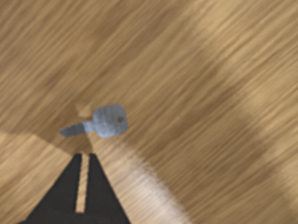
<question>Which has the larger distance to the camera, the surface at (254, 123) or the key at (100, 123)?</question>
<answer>The surface at (254, 123) is the more distant one.</answer>
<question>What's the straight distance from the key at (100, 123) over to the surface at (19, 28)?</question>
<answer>That's roughly 2.7 inches.</answer>
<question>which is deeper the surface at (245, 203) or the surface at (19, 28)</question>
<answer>The surface at (245, 203) is further.</answer>
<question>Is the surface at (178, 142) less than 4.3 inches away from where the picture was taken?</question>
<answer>No</answer>
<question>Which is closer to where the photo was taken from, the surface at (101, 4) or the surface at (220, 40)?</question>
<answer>Going with the surface at (101, 4).</answer>
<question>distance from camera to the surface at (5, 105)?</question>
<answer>4.2 inches.</answer>
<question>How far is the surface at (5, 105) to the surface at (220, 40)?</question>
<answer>About 5.0 inches, straight-line.</answer>
